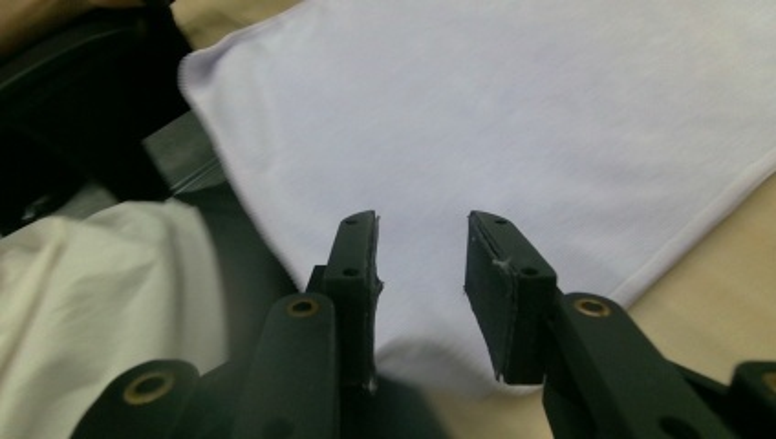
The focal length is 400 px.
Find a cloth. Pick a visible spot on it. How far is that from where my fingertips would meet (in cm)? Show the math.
Where the fingertips would meet: pixel (418, 249), depth ≈ 11.2 cm
Cloth: pixel (570, 116), depth ≈ 21.7 cm
Ahead = object depth - fingertip depth = 21.7 - 11.2 = 10.5 cm
Right of the fingertips ≈ 9.2 cm
Down from the fingertips ≈ -6.6 cm
Straight-line distance = √(ahead² + right² + down²) = √(10.5² + 9.2² + (-6.6)²) = 15.4 cm
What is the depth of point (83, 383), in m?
0.21
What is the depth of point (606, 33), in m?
0.24
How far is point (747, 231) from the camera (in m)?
0.15
